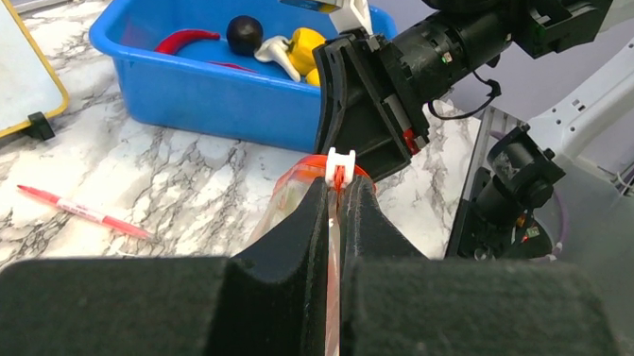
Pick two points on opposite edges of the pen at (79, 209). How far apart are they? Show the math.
Actual size ~ 14.4 cm
Edge pixels: (17, 186), (151, 237)
Size in the image = sqrt((151 - 17)**2 + (237 - 186)**2) = 143 px
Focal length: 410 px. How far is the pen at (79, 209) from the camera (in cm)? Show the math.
Depth = focal length * actual size / size in the image = 410 * 14.4 / 143 = 41.3 cm
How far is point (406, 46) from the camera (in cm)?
29.4
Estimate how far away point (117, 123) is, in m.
0.511
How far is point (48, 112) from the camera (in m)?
0.454
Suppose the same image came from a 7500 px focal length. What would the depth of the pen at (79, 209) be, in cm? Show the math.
Depth = focal length * actual size / size in the image = 7500 * 14.4 / 143 = 755.2 cm
